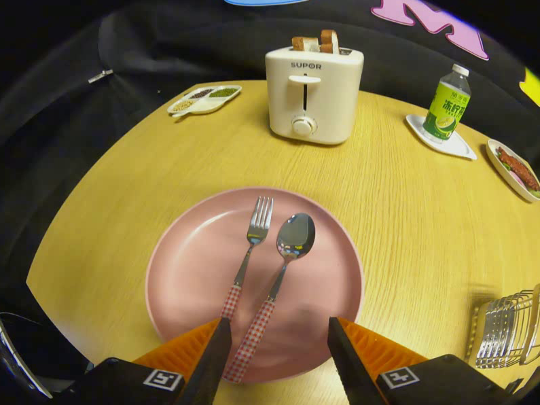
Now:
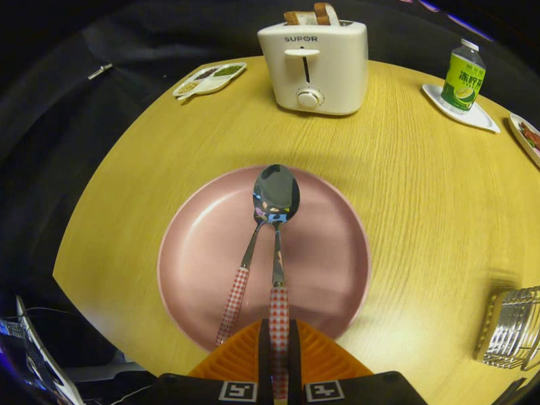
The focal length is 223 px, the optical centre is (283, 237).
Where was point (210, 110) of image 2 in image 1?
[203, 131]
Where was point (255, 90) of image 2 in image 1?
[249, 114]
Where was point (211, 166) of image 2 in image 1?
[203, 185]
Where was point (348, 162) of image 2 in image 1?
[336, 189]
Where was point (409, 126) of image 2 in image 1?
[392, 157]
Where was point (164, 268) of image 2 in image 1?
[151, 283]
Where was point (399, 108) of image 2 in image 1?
[384, 139]
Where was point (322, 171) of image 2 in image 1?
[312, 197]
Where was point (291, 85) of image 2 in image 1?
[288, 112]
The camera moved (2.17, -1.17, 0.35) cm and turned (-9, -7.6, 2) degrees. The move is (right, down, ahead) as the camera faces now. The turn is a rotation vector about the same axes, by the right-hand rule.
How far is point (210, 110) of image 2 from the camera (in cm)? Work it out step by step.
Same point in image 1: (203, 131)
Lens distortion: too large to triangulate
Depth by eye ≈ 33.2 cm
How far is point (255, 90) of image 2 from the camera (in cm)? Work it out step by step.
Same point in image 1: (249, 114)
Lens distortion: too large to triangulate
Depth by eye ≈ 33.3 cm
